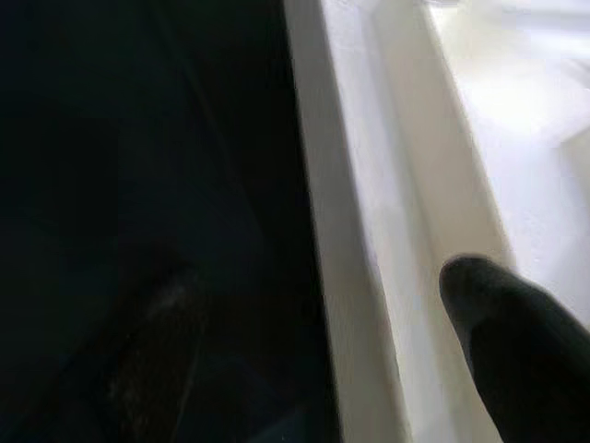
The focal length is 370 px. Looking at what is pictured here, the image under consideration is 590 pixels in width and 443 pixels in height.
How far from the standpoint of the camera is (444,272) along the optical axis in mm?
101

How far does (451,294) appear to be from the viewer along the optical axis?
9.3 cm

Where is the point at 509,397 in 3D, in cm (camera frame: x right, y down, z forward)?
(4.0, 3.4, 7.0)

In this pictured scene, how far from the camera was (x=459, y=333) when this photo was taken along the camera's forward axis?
3.50 inches

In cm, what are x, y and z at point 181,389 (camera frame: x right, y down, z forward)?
(-2.5, 3.8, 8.3)

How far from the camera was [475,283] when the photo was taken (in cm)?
8.3

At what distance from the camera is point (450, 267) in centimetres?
9.8

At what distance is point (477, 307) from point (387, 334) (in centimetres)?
3.4

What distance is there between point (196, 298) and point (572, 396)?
0.252 feet

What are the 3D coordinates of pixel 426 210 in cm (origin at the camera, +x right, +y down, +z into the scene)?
(5.8, -0.2, 16.5)

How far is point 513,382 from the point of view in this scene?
0.227 feet

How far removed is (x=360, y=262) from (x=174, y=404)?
0.067 metres

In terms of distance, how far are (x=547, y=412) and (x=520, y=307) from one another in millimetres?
17

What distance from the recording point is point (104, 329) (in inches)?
2.76

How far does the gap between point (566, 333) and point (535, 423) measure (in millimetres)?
17

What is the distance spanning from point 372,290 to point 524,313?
4.8cm

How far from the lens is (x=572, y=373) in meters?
0.060

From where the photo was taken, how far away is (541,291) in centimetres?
7.5

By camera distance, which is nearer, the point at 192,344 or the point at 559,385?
the point at 559,385
